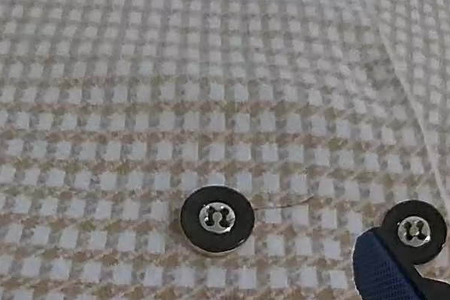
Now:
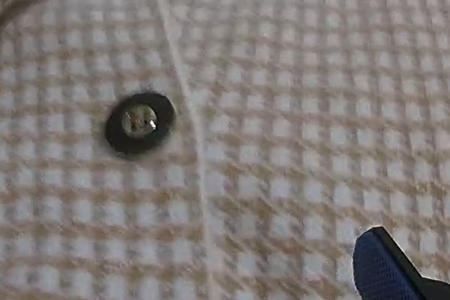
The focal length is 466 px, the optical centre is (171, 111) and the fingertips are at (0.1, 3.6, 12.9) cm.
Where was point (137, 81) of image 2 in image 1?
[405, 187]
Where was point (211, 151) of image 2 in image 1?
out of view
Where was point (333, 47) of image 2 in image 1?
out of view
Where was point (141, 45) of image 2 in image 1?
[404, 149]
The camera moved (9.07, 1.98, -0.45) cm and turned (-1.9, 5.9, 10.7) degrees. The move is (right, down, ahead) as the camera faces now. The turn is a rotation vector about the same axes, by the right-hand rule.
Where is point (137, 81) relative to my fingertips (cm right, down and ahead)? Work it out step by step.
In image 1: (405, 187)
Lens distortion: too large to triangulate
Depth by eye: about 18.1 cm
Right of the camera = (x - centre x) * depth / focal length = (137 - 171) * 18.1 / 466 = -1.3 cm
Down from the camera = (y - centre y) * depth / focal length = (81 - 111) * 18.1 / 466 = -1.2 cm
Offset = (right, down, depth) - fingertips = (-1.3, -1.2, 18.1) - (0.1, 3.6, 12.9) = (-1.4, -4.8, 5.2) cm
If I closed now, would that point be between the fingertips? no
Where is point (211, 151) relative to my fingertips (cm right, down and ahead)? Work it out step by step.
In image 1: out of view, so can't triangulate
Depth by eye: about 16.3 cm
Right of the camera = (x - centre x) * depth / focal length = (211 - 171) * 16.3 / 466 = 1.4 cm
Down from the camera = (y - centre y) * depth / focal length = (151 - 111) * 16.3 / 466 = 1.4 cm
Offset = (right, down, depth) - fingertips = (1.4, 1.4, 16.3) - (0.1, 3.6, 12.9) = (1.3, -2.2, 3.4) cm
If I closed now, would that point be between the fingertips? no
